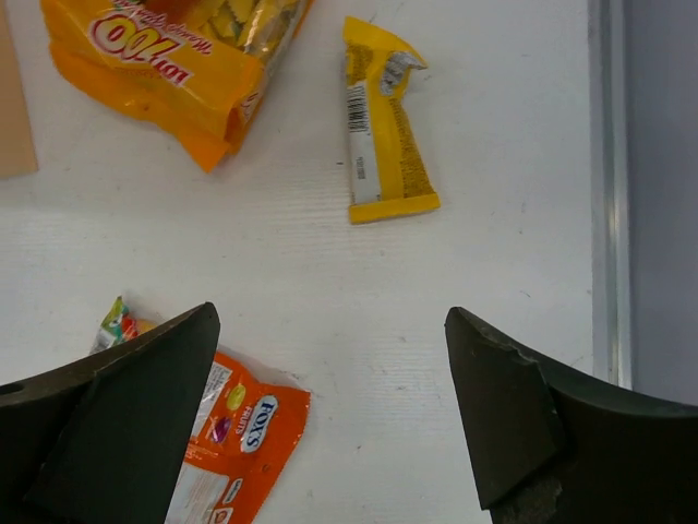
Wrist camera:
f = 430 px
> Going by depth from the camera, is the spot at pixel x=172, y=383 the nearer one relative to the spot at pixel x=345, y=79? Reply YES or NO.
YES
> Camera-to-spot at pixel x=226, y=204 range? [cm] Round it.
About 32cm
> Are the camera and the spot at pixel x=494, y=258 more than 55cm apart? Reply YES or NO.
NO
